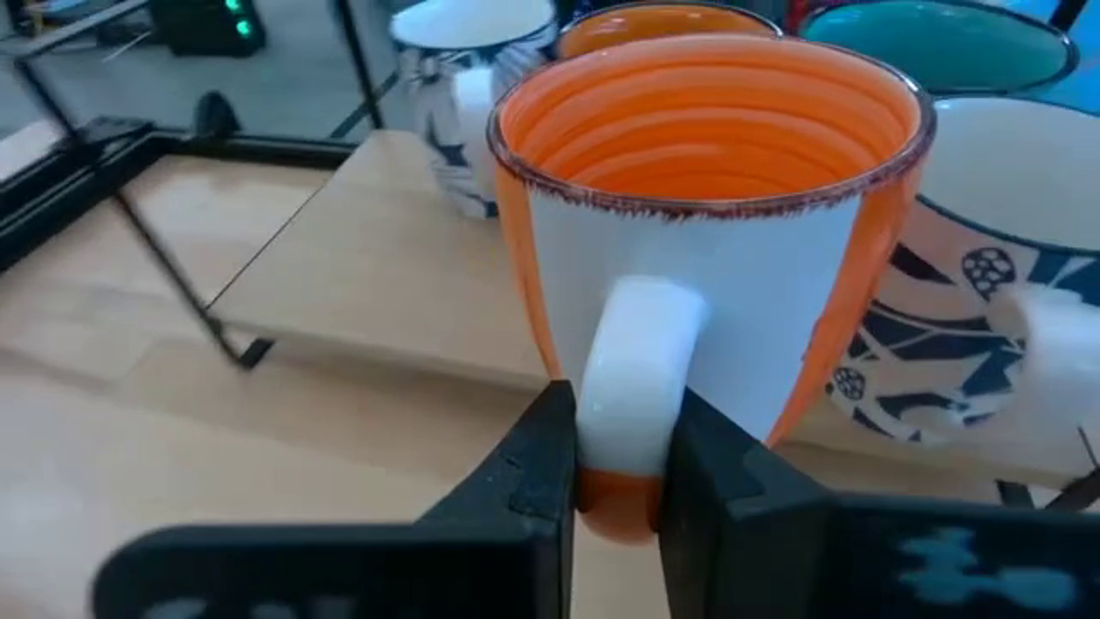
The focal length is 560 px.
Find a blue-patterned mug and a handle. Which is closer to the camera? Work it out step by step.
Blue-patterned mug: pixel (968, 367), depth ≈ 17.5 cm
Handle: pixel (655, 310), depth ≈ 9.5 cm
Depths: 9.5 < 17.5
Closer to the camera: handle
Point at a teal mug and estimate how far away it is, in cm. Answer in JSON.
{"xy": [971, 49], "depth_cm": 26.9}
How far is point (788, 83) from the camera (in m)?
0.14
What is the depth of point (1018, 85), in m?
0.25
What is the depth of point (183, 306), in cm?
37.0
